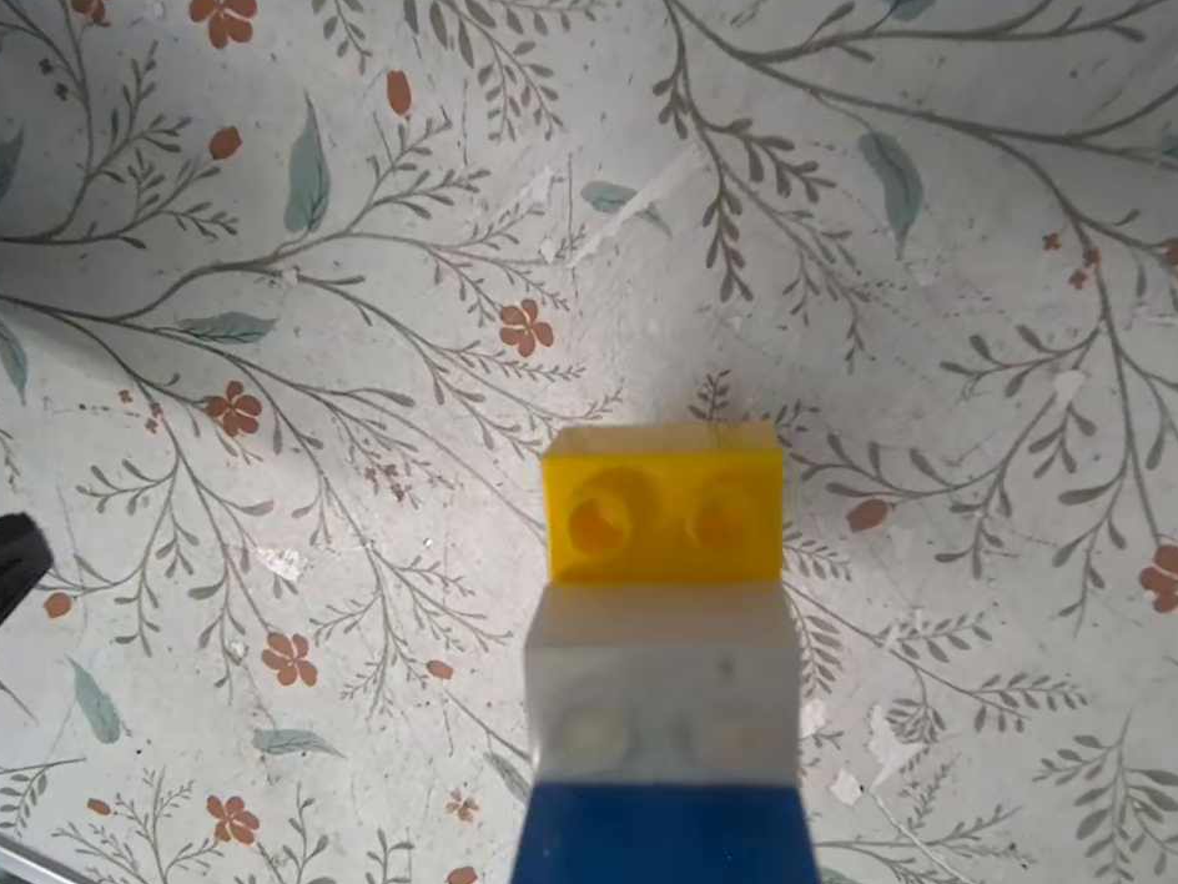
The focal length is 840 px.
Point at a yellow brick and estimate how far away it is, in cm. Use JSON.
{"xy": [660, 495], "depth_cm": 11.2}
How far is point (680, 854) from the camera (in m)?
0.086
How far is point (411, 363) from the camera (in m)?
0.230
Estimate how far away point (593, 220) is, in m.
0.213
